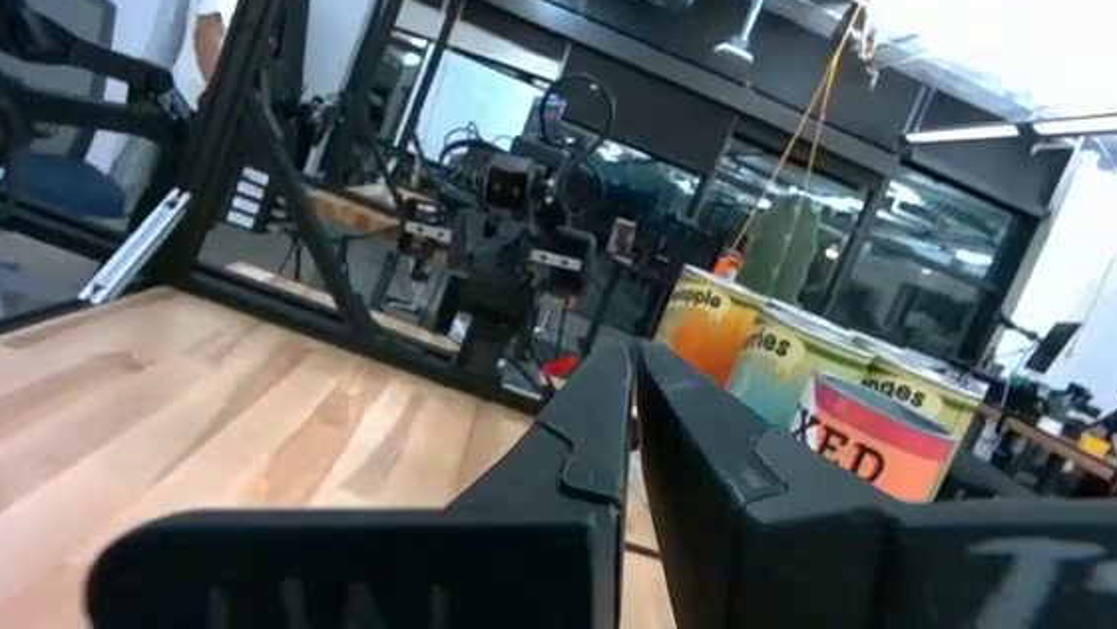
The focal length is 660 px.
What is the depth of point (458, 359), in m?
0.782
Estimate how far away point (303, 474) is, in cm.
47.6
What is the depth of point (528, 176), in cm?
61.7
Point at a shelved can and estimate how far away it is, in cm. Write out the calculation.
Position in the image: (916, 387)
Edges: (871, 363), (973, 417)
Apparent size = sqrt((973 - 871)^2 + (417 - 363)^2) = 115 px
Physical size ≈ 5.7 cm
Depth = focal length * physical size / apparent size = 660 * 5.7 / 115 = 32.7 cm
